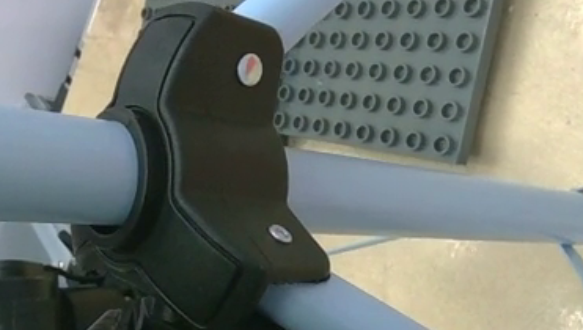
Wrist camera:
Report the depth value at the spot at pixel x=27, y=55. (in cm)
About 66.5 cm.

How far away from the viewer does the spot at pixel x=128, y=245 sit? (in cm)
About 11.3 cm.

At what distance from the camera does the spot at pixel x=51, y=200 appear? (in cm)
About 10.2 cm.

